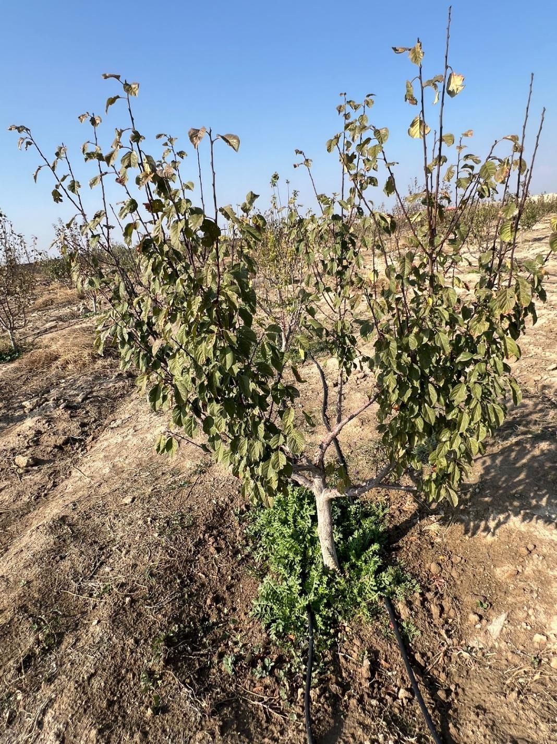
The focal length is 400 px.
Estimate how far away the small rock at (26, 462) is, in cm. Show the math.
Endpoints: (14, 461), (37, 461)
Actual size ≈ 29.6 cm
Apparent size = 37 - 14 = 23 px
Distance = focal length · actual size / apparent size = 400 · 29.6 / 23 = 514.8 cm
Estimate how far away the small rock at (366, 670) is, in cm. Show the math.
Endpoints: (365, 657), (366, 684)
Actual size ≈ 17.9 cm
Apparent size = √((366 - 365)² + (684 - 657)²) = 27 px
Distance = focal length · actual size / apparent size = 400 · 17.9 / 27 = 265.2 cm
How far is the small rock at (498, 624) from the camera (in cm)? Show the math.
Endpoints: (505, 612), (492, 639)
Actual size ≈ 20.8 cm
Apparent size = √((505 - 492)² + (639 - 612)²) = 30 px
Distance = focal length · actual size / apparent size = 400 · 20.8 / 30 = 277.3 cm
